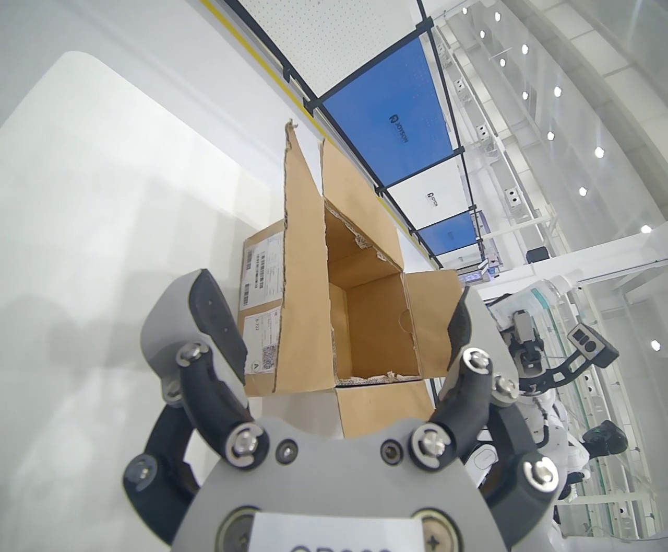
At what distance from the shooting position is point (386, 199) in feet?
11.271

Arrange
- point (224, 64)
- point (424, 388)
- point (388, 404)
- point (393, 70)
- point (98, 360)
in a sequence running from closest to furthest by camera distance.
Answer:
point (98, 360) → point (388, 404) → point (424, 388) → point (224, 64) → point (393, 70)

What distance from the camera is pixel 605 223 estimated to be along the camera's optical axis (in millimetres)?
4545

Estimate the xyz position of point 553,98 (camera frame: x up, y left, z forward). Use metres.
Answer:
(3.740, -4.491, 4.804)

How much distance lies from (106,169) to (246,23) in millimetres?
2233

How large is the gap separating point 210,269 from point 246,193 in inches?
6.61

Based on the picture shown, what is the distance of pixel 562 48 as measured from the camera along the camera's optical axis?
4120 millimetres

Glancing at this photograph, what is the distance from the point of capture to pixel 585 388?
16.035 ft

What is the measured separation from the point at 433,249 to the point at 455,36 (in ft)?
18.323

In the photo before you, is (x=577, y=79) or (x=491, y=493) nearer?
(x=491, y=493)

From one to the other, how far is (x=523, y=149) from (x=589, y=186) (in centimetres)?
164.1

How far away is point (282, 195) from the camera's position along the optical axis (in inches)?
20.57

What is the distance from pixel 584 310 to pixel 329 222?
7.214 metres

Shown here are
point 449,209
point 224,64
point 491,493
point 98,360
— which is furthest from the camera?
point 449,209

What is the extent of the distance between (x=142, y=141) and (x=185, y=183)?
0.067 meters

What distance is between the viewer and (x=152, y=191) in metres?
0.300

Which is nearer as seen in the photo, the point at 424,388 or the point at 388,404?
the point at 388,404

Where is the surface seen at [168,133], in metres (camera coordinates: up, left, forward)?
(0.202, 0.241, 0.337)

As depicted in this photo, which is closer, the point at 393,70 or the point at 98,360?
the point at 98,360

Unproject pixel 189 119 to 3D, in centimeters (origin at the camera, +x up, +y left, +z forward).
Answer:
(71.5, 68.9, 109.7)

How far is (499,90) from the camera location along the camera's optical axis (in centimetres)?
569.8

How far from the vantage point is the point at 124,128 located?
287 millimetres

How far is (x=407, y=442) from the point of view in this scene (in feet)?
0.200
